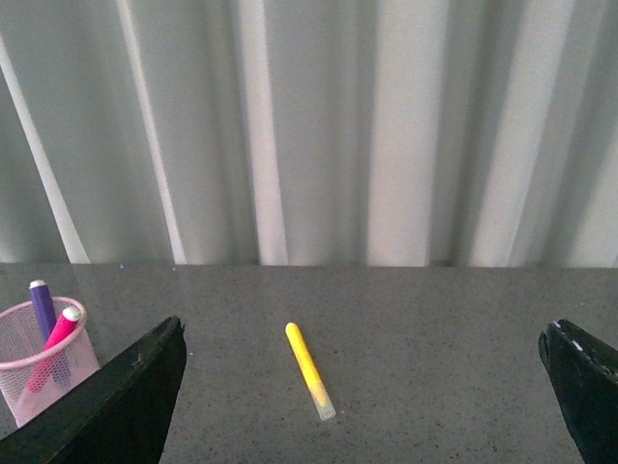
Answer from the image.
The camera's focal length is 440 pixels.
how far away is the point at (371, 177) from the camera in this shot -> 60.4 cm
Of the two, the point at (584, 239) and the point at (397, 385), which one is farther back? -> the point at (584, 239)
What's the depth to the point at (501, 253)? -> 63.8 cm
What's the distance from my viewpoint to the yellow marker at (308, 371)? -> 45.6 cm
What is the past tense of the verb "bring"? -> Brought
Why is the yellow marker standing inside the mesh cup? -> The yellow marker isn't in the cup; it is lying on the table.
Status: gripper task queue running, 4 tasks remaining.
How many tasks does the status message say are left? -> 4 tasks
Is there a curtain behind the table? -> Yes
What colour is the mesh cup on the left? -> Pink
